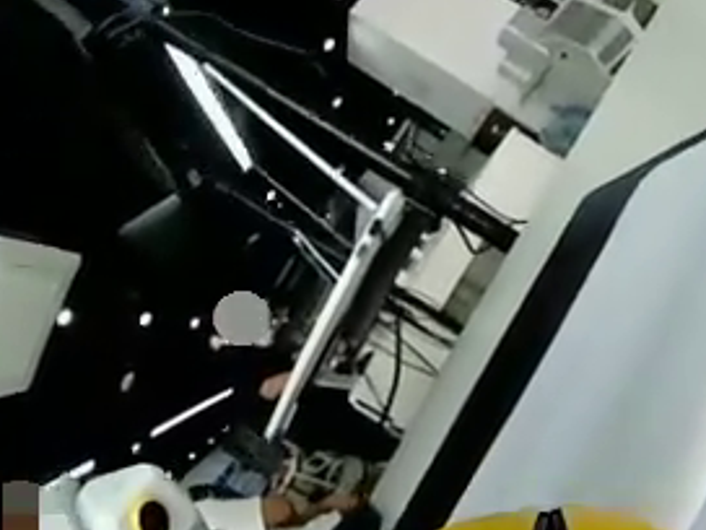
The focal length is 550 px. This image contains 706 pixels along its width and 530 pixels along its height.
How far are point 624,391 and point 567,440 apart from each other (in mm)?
33

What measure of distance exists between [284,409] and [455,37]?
167.41 inches

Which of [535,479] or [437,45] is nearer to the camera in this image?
[535,479]

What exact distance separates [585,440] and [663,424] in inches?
1.81

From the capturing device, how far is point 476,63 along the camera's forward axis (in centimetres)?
410.1

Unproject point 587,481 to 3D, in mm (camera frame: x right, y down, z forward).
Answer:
(66, 66, 143)

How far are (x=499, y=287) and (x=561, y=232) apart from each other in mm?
129

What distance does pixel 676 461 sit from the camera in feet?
0.341

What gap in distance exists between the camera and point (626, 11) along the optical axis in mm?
2579

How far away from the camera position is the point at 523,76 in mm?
3823

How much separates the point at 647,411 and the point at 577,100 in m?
3.877

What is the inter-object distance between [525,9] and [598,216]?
370.5 cm

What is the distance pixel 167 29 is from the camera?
571 millimetres

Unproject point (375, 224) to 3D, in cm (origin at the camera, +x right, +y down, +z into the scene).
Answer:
(2.0, -3.7, 50.7)

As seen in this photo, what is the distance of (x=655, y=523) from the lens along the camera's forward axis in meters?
0.098

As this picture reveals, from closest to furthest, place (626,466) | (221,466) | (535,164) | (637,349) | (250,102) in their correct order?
(626,466)
(637,349)
(250,102)
(535,164)
(221,466)

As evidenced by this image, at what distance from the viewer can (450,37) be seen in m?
4.183

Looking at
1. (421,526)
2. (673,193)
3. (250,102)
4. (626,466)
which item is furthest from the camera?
(250,102)

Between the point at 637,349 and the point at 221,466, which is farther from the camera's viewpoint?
the point at 221,466

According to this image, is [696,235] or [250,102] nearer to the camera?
[696,235]

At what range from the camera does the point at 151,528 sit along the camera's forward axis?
25.1 centimetres

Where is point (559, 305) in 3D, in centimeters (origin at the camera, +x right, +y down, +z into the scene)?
(11.4, 2.3, 28.7)

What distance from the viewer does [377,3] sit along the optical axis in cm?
438.1
